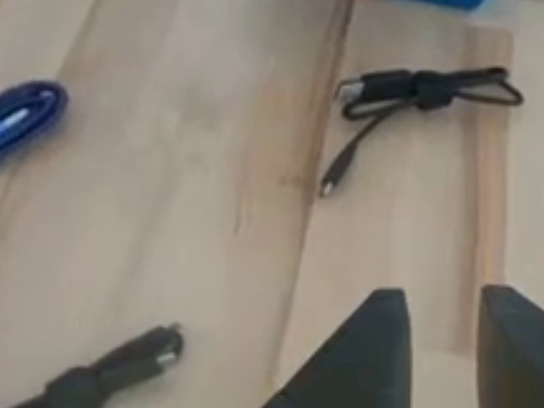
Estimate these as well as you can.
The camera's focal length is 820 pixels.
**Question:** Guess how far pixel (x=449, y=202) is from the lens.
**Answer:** 38.8 centimeters

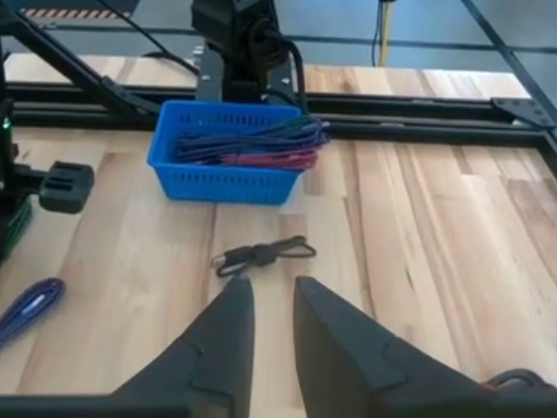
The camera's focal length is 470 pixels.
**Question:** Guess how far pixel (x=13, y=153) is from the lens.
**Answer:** 37.4 centimeters

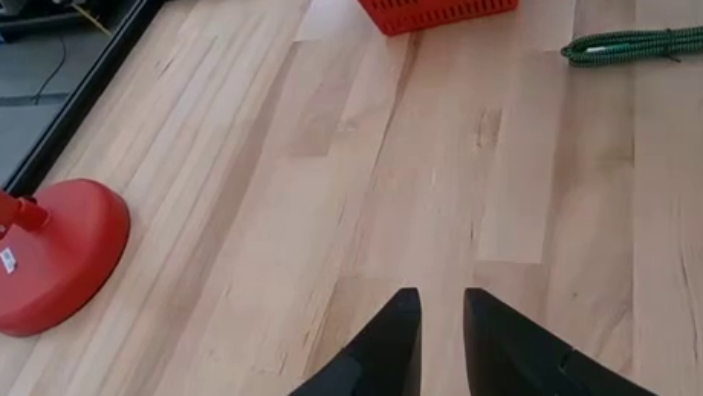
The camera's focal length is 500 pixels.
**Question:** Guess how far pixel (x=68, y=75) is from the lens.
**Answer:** 283.5 centimeters

